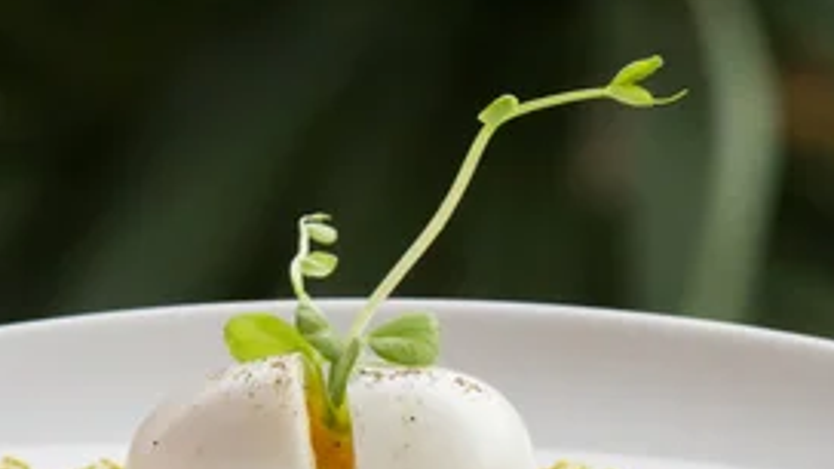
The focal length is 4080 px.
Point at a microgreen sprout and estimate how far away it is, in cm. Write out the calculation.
Location: (397, 329)
Endpoints: (243, 360), (660, 59)
Size in pixels = √((660 − 243)² + (360 − 59)²) = 514 px
Physical size ≈ 7.7 cm
Depth = focal length × physical size / size in pixels = 4080 × 7.7 / 514 = 61.1 cm
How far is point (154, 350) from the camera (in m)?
0.688
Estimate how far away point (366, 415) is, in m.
0.592
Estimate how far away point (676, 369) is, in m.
0.679
